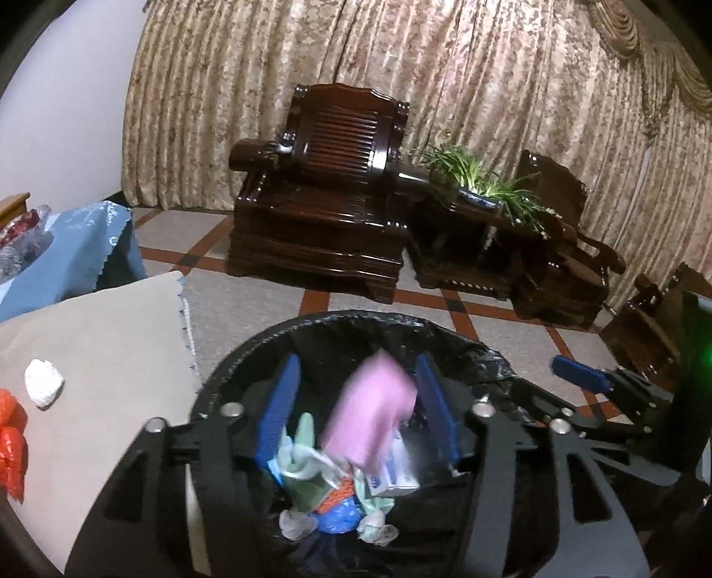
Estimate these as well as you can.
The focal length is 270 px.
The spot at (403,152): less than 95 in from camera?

yes

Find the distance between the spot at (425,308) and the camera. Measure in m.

1.323 m

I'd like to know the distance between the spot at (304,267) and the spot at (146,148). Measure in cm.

183.1 cm

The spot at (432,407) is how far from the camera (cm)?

9.3 cm

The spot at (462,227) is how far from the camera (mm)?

1366 mm

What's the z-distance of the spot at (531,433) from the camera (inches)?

2.5 in

